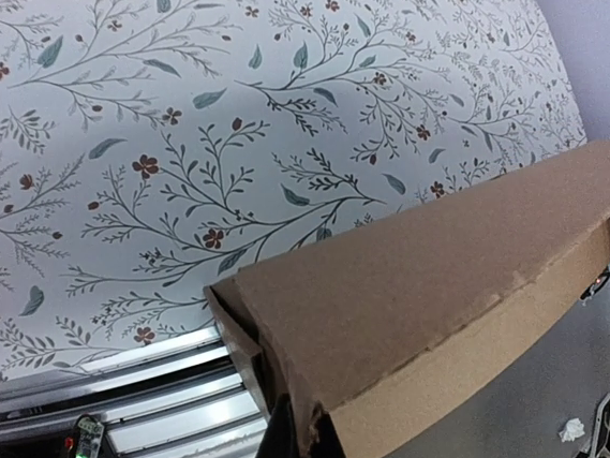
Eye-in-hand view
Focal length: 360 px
The z-distance from the camera to the surface at (580, 442) is 51.6 centimeters.
Ranking the surface at (301, 87) and the surface at (4, 318) by depth, the farther comes out as the surface at (301, 87).
The distance from the camera to the surface at (293, 42) is 31.7 centimeters.
For the surface at (351, 17) versus the surface at (9, 115), the deeper object is the surface at (351, 17).
